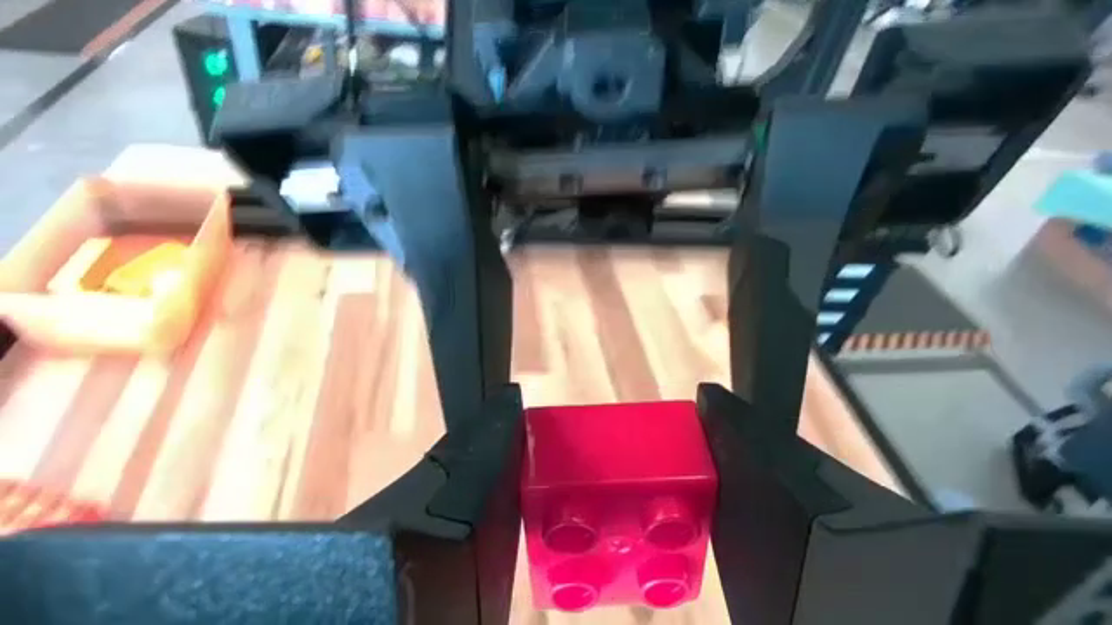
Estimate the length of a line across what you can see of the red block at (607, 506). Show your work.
True size ≈ 3.0 cm
Edges: (524, 510), (713, 502)
Apparent size = √((713 - 524)² + (510 - 502)²) = 189 px
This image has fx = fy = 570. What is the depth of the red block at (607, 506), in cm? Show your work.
Depth = focal length × true size / apparent size = 570 × 3.0 / 189 = 9.0 cm
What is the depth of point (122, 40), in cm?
301.8
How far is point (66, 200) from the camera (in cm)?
50.0
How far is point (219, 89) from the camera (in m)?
2.08
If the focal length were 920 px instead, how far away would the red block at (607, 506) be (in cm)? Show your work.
Depth = focal length × true size / apparent size = 920 × 3.0 / 189 = 14.6 cm
